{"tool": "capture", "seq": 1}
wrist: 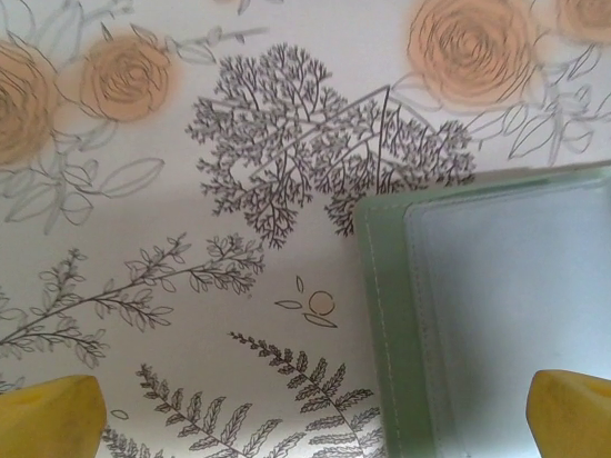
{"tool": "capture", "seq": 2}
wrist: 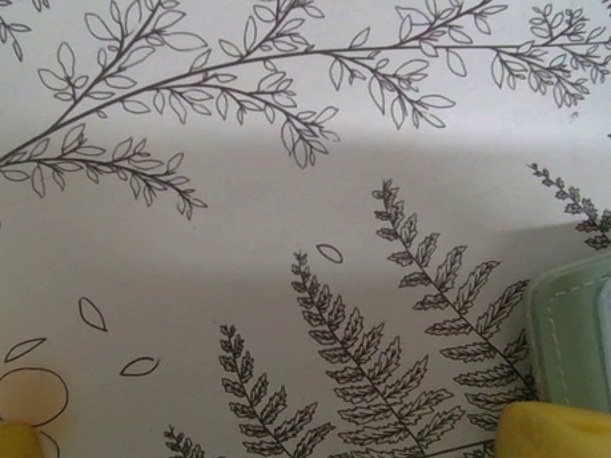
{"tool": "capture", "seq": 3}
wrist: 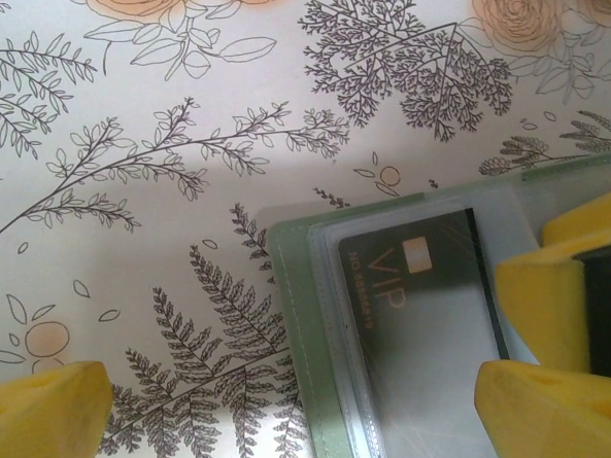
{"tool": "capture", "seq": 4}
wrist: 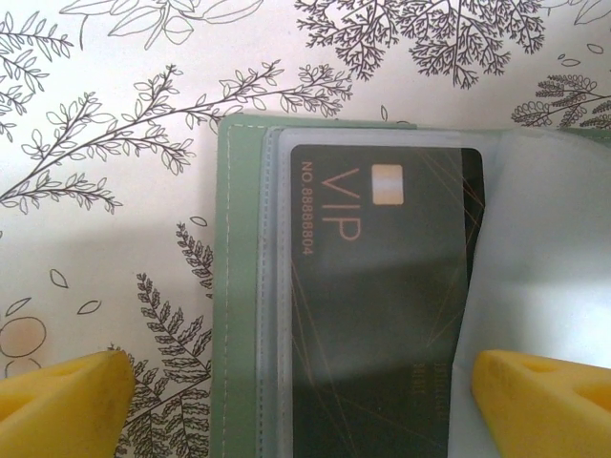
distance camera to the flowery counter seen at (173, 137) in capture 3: 5 inches.
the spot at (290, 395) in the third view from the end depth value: 4 inches.
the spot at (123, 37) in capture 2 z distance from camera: 3 inches.
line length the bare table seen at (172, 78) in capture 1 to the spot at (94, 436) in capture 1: 4 inches.
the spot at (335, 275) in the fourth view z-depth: 4 inches.
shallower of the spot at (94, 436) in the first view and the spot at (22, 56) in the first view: The spot at (94, 436) in the first view.
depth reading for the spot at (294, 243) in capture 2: 4 inches.
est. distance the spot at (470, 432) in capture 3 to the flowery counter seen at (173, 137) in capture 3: 6 inches.
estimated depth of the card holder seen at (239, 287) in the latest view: 4 inches.
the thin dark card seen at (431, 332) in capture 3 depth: 5 inches.
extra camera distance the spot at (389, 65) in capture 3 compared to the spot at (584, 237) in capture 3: 2 inches.
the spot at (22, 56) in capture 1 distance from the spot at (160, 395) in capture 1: 4 inches.
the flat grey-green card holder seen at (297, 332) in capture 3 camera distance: 5 inches.
